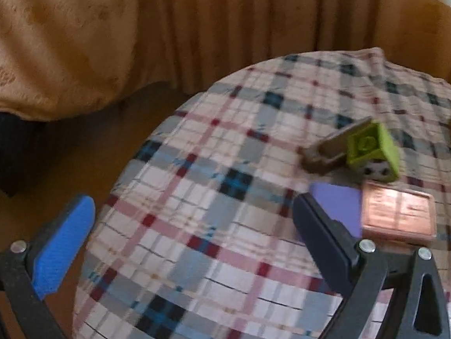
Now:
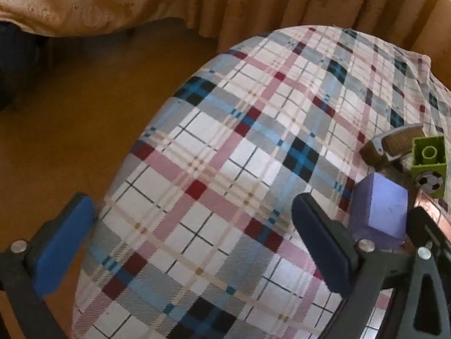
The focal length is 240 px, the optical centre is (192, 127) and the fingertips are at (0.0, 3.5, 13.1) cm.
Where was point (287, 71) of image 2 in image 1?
[222, 116]
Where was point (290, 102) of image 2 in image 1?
[223, 141]
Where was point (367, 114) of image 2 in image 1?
[306, 128]
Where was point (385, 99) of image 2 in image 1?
[329, 107]
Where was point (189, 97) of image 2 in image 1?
[142, 157]
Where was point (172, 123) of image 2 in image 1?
[130, 178]
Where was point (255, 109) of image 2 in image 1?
[192, 155]
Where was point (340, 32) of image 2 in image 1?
[280, 61]
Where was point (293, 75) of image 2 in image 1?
[227, 118]
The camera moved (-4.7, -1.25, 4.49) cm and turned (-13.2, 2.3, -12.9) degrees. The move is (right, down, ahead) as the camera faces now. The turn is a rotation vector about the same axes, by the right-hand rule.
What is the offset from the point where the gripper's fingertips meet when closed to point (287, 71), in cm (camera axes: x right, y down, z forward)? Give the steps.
In image 1: (222, 116)
Lens distortion: too large to triangulate
Estimated depth ≈ 17.4 cm
Right of the camera ≈ 7.4 cm
Down from the camera ≈ -4.3 cm
From the fingertips = (right, down, depth) - fingertips = (7.4, -4.3, 17.4) - (0.0, 3.5, 13.1) = (7.4, -7.8, 4.3) cm
Is that point where the fingertips would close? no
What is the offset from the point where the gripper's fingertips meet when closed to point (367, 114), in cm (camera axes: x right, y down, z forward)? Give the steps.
In image 1: (306, 128)
Lens distortion: too large to triangulate
Estimated depth ≈ 16.4 cm
Right of the camera ≈ 14.8 cm
Down from the camera ≈ -1.0 cm
From the fingertips = (right, down, depth) - fingertips = (14.8, -1.0, 16.4) - (0.0, 3.5, 13.1) = (14.8, -4.5, 3.3) cm
Is that point where the fingertips would close? no
